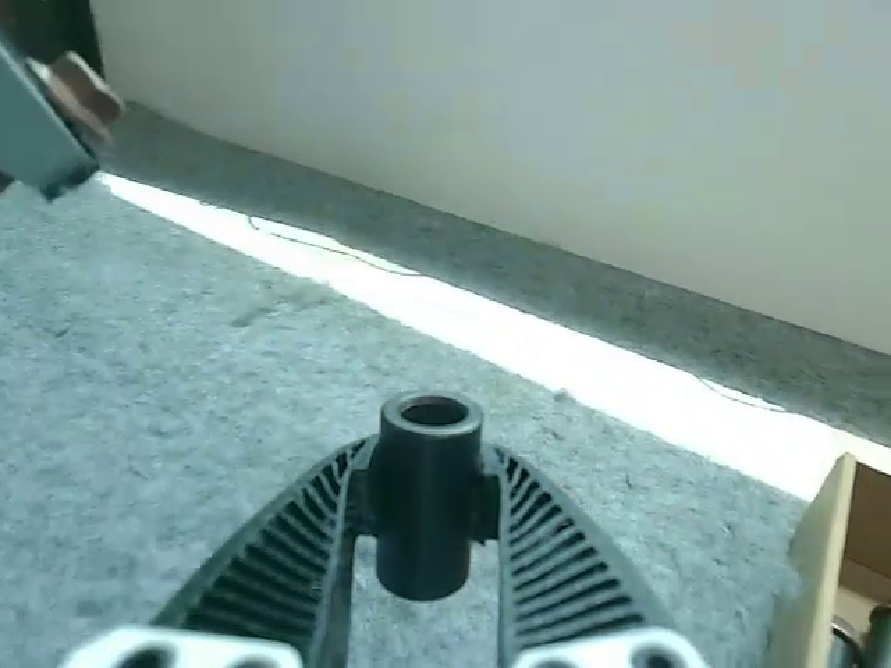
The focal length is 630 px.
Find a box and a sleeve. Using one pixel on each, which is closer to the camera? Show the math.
Box: pixel (822, 586), depth: about 19.8 cm
Sleeve: pixel (429, 503), depth: about 11.1 cm
Comparison: 11.1 < 19.8
Answer: sleeve
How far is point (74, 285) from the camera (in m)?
0.391
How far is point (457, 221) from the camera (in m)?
0.529
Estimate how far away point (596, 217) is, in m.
0.483
